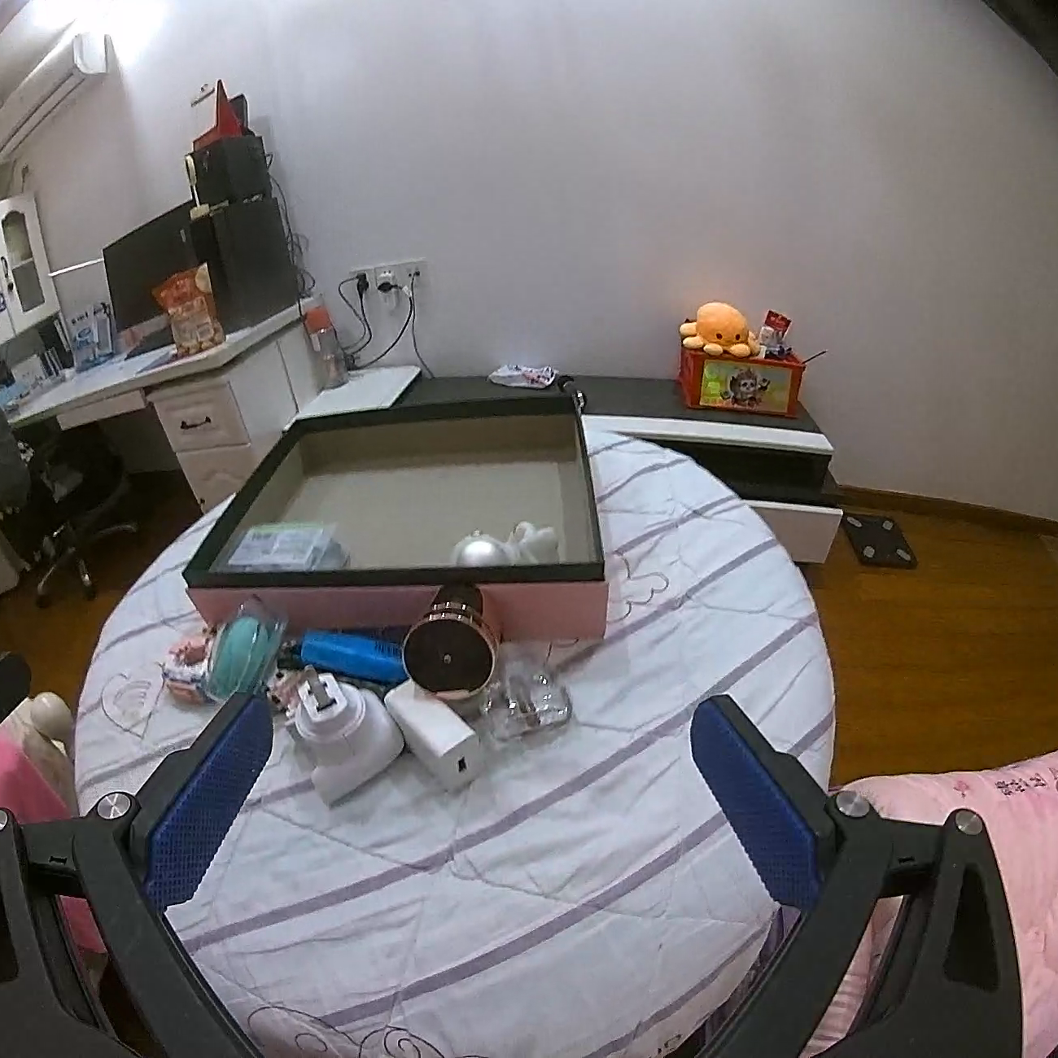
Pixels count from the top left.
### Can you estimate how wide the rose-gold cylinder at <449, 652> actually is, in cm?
4.5

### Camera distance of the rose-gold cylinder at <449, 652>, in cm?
23.5

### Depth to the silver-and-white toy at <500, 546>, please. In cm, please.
30.9

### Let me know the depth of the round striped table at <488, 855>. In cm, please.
20.3

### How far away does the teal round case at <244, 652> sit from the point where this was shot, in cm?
26.4

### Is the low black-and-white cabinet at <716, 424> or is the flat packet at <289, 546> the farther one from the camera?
low black-and-white cabinet

